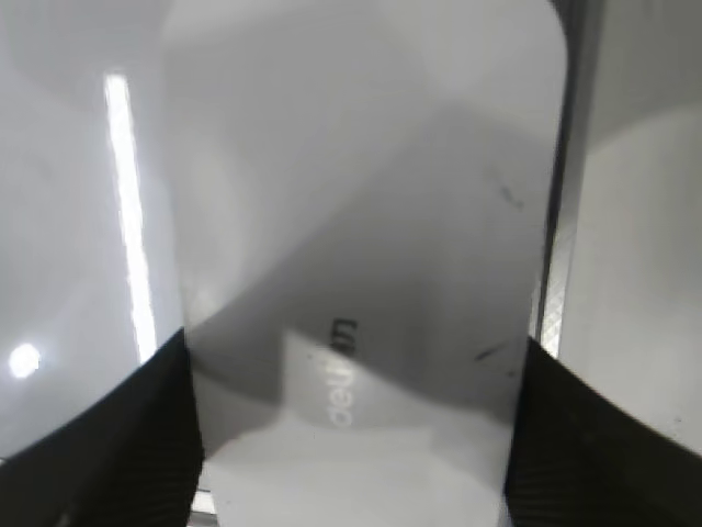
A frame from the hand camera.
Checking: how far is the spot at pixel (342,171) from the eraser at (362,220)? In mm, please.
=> The distance is about 8 mm.
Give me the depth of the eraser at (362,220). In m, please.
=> That's 0.084 m.
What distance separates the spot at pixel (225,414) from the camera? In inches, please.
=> Roughly 4.0 in.
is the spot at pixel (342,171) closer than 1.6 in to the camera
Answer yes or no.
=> no
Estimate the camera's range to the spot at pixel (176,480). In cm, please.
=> Looks like 9.2 cm.
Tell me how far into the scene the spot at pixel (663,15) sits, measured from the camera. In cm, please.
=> Somewhere near 13.8 cm.
